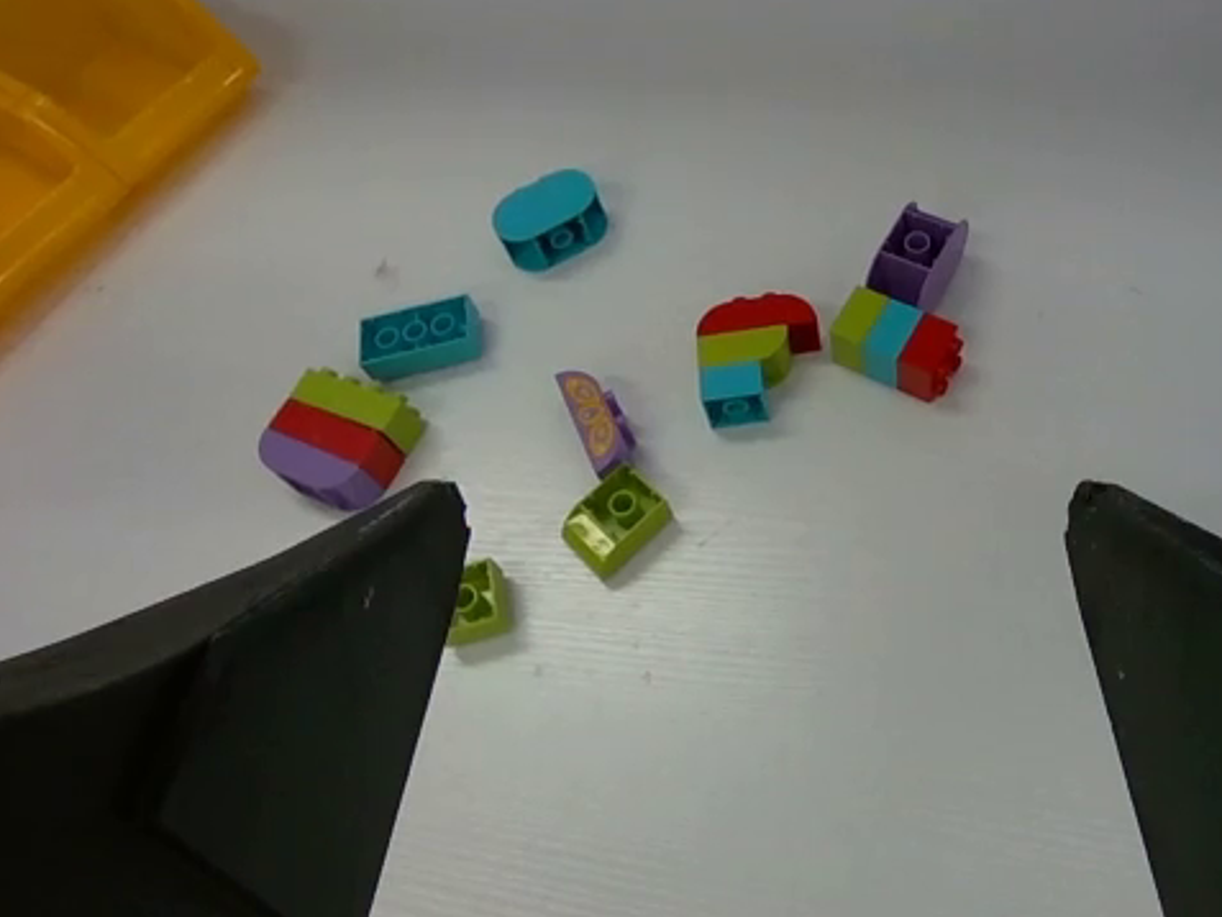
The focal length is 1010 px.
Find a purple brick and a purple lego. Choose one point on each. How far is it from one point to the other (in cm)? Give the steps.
Purple brick: pixel (321, 475), depth ≈ 50.6 cm
Purple lego: pixel (918, 257), depth ≈ 52.1 cm
Difference in the image plane ≈ 32.2 cm
Depth difference = 52.1 - 50.6 = 1.5 cm
Distance = sqrt(difference in the image plane^2 + depth difference^2) = sqrt(32.2^2 + 1.5^2) = 32.2 cm
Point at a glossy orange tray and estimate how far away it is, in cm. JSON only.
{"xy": [93, 70], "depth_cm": 74.2}
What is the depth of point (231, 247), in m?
0.64
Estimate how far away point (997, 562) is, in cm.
47.1
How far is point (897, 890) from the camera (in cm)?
40.7
